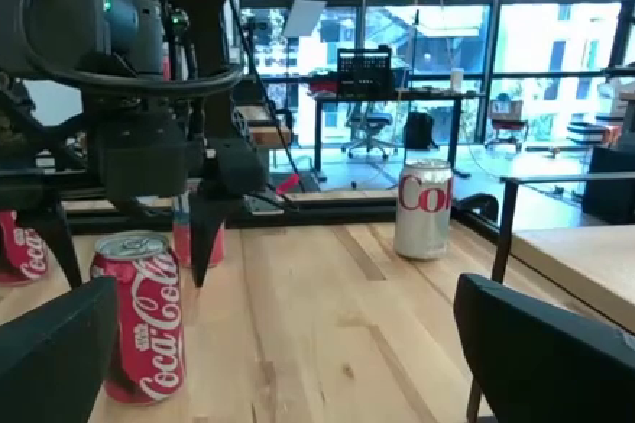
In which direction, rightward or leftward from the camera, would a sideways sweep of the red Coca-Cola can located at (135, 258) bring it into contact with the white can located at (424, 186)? rightward
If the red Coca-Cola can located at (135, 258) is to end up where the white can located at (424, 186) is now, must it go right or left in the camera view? right
